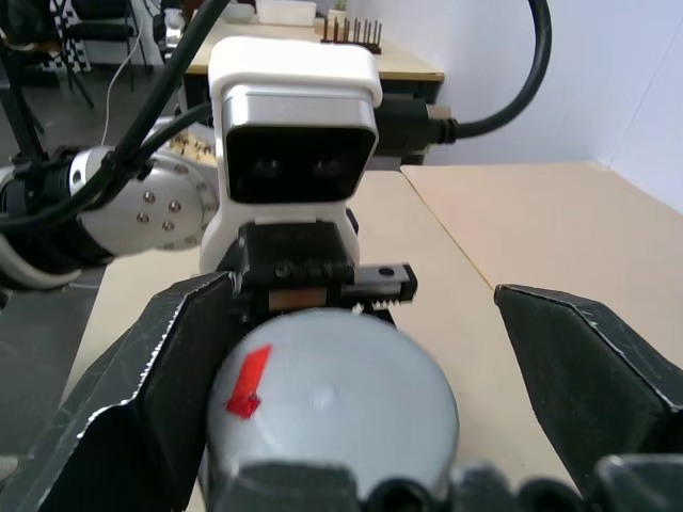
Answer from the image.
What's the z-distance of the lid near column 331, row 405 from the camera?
7.7 centimeters, roughly.
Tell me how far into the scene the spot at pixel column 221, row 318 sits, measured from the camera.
That's 8.6 centimeters.
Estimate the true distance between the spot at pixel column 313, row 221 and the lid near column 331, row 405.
Straight line: 8.6 centimeters.
